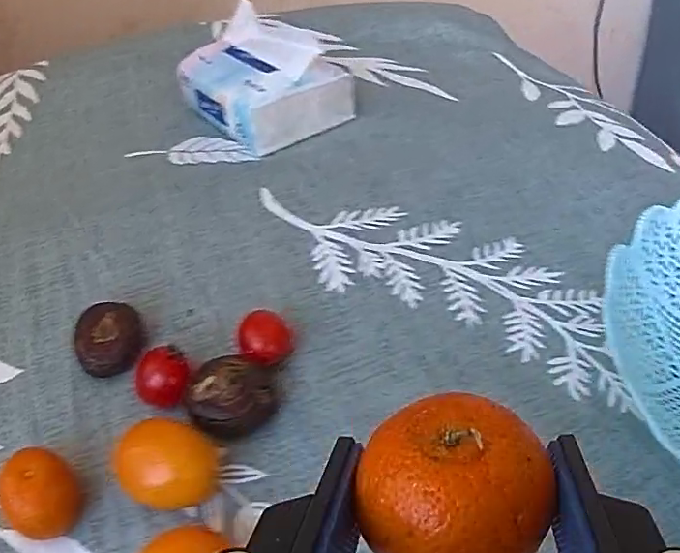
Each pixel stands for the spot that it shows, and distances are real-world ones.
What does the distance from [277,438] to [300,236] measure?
13.6 centimetres

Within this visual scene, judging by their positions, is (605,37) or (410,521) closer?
(410,521)

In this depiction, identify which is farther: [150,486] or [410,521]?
[150,486]

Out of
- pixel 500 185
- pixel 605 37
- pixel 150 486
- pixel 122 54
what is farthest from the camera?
pixel 605 37

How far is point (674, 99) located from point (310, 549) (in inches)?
66.66

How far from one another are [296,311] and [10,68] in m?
1.068

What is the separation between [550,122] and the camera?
44.7 cm

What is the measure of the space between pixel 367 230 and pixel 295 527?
0.917 ft

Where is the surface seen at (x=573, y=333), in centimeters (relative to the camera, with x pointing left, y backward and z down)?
(-12.0, -29.1, 2.9)

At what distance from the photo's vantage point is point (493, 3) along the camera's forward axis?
127.3 cm

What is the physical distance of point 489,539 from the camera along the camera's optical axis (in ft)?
0.292

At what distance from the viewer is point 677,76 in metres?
1.367

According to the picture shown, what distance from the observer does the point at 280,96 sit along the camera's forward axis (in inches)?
15.92

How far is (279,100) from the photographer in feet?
1.327

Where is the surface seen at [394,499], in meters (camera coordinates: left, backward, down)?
(-0.008, -0.094, 0.037)

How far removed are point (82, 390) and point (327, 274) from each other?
14.7cm

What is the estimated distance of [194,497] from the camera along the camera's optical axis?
0.223 metres

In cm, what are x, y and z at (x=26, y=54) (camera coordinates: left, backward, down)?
(64.9, -102.4, -43.8)

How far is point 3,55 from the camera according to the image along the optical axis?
1004 mm

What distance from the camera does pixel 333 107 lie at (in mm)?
436

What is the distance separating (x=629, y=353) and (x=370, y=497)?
0.609 feet

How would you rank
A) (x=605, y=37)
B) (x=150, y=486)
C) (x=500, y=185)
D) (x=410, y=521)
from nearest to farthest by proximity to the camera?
(x=410, y=521) < (x=150, y=486) < (x=500, y=185) < (x=605, y=37)

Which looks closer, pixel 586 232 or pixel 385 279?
pixel 385 279
